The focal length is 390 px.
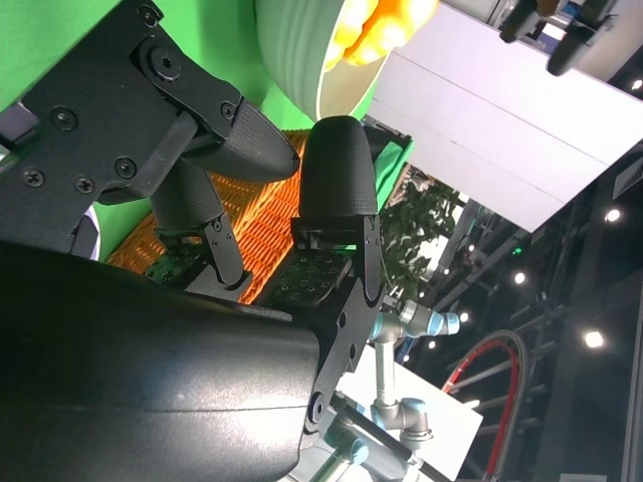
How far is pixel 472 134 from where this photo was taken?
255.6 cm

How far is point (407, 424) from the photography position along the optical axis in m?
1.648

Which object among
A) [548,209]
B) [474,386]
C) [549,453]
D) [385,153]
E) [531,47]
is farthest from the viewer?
[474,386]

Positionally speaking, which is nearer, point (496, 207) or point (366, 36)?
point (366, 36)

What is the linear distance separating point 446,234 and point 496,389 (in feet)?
6.619

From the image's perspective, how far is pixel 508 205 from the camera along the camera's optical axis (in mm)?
2783

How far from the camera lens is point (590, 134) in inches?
85.90

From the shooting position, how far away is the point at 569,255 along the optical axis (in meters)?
4.543

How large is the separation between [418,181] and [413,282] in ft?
4.563

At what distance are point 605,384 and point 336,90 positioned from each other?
370.1 cm

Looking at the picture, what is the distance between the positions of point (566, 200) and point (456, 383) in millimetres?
3331

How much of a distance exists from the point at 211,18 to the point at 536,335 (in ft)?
16.326

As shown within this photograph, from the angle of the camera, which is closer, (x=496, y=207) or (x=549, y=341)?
(x=496, y=207)

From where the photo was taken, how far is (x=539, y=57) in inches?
81.53

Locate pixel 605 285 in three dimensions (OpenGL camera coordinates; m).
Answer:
(2.669, -0.437, -3.700)

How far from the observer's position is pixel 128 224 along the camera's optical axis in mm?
323

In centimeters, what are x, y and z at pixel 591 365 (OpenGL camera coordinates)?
(227.9, -107.8, -332.7)

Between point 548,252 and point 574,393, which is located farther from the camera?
point 548,252

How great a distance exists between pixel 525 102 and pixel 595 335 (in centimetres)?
239.3

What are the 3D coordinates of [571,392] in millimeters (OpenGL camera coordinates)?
(2134, -1330, -3373)

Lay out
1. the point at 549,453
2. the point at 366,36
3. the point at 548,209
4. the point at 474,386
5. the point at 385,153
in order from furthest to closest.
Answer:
the point at 474,386
the point at 549,453
the point at 548,209
the point at 385,153
the point at 366,36

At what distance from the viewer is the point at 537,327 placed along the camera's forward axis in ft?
14.513

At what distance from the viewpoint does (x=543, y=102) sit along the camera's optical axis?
220.6cm
